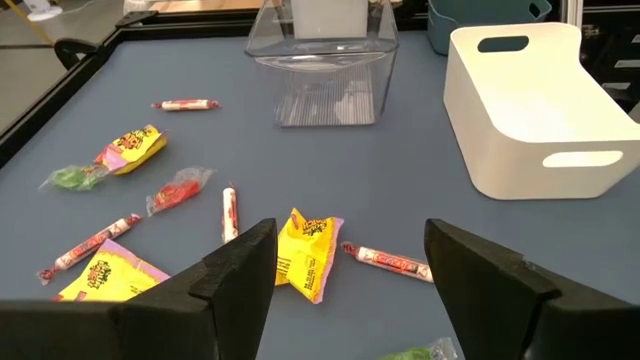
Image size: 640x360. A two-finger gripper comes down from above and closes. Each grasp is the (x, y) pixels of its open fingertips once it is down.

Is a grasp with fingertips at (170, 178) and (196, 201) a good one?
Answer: Yes

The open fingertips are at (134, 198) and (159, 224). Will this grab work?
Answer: No

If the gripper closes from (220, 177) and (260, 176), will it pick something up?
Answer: No

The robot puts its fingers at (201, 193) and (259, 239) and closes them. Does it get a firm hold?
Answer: No

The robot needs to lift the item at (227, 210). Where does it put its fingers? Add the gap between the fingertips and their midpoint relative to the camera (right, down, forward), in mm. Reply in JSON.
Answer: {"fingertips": [[214, 216], [250, 211]], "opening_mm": 35, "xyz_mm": [-88, 30, 315]}

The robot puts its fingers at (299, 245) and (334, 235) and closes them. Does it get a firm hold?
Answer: No

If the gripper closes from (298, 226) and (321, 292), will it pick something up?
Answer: No

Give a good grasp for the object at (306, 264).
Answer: [[272, 249], [347, 264]]

